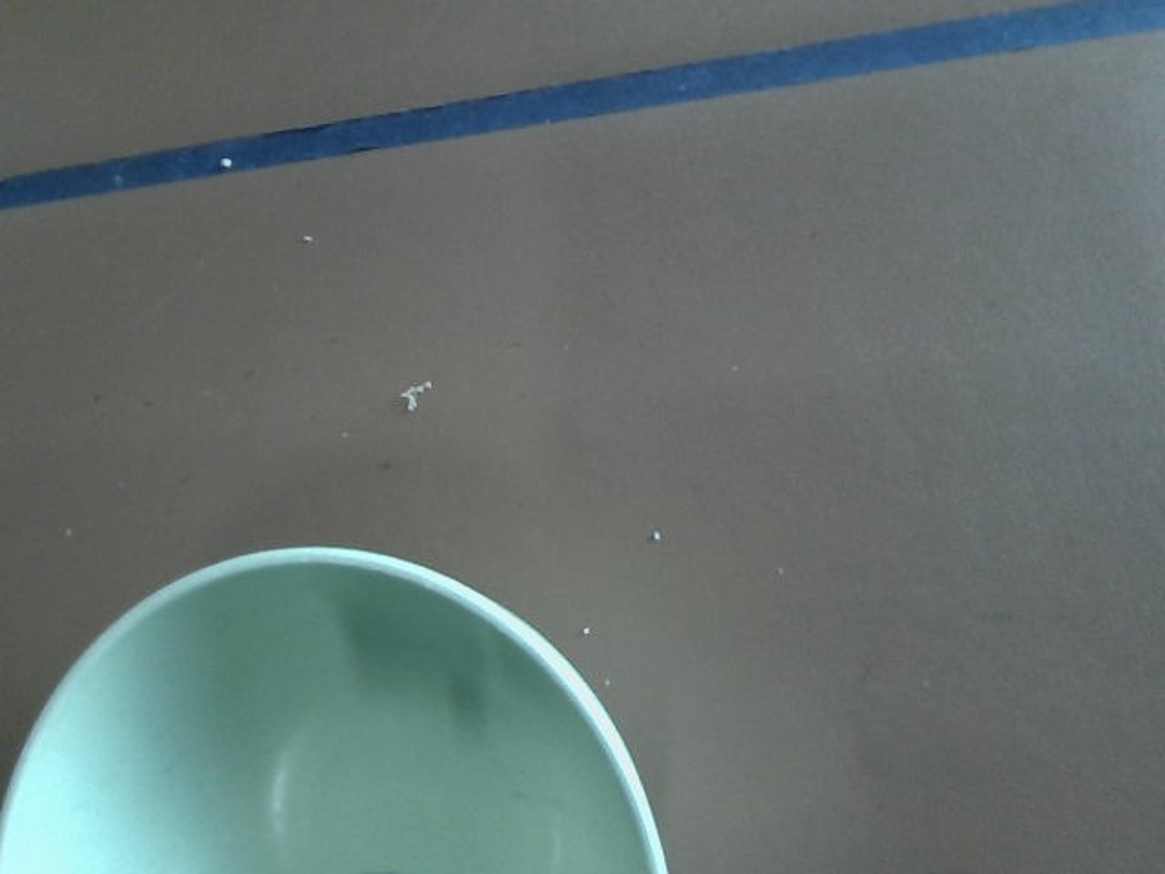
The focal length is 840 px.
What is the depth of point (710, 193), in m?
0.215
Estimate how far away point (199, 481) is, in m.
0.233
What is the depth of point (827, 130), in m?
0.211
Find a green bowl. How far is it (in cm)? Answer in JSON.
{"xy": [321, 711], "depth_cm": 20.9}
